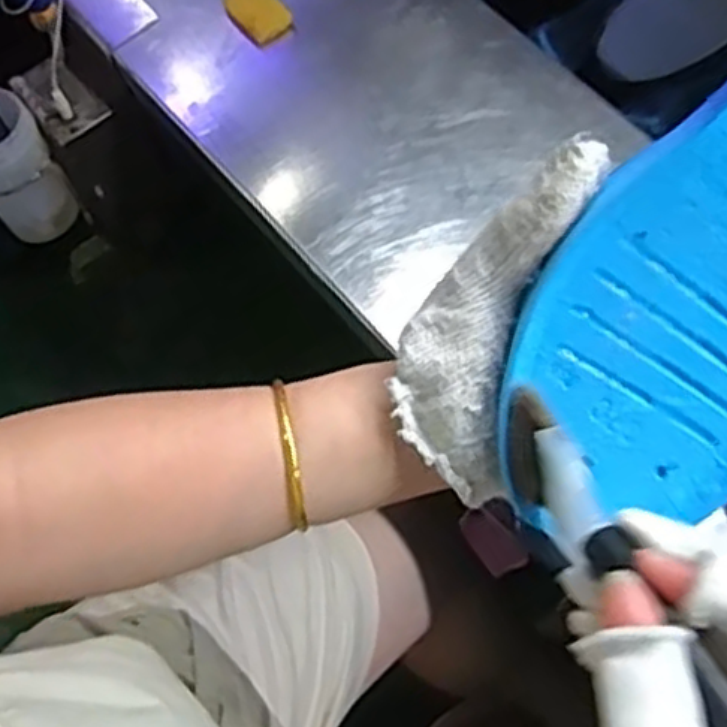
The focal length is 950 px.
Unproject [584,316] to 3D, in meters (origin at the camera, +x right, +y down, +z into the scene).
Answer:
(0.075, -0.017, 0.328)

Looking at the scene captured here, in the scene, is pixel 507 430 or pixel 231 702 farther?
pixel 231 702

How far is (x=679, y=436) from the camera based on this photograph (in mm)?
335

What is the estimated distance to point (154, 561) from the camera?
0.382m

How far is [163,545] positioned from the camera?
37.5 cm

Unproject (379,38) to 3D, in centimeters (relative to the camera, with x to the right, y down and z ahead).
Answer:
(1.2, -24.8, 70.3)

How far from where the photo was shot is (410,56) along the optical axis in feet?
2.272

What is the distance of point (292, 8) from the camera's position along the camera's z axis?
2.367ft

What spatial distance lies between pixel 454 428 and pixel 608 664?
0.103m

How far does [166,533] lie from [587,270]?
18.7 centimetres

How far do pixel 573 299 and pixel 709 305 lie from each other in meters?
0.044

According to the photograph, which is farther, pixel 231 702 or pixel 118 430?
pixel 231 702

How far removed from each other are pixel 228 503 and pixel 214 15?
1.586 feet

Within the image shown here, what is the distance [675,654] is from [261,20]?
1.872ft

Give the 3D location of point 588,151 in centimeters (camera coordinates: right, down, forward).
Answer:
(7.2, -6.8, 30.1)

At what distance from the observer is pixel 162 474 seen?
363 millimetres

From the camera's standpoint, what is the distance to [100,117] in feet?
2.491

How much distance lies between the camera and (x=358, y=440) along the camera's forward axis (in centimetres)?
36.3

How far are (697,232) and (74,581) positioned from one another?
0.865ft

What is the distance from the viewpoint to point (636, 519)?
305mm
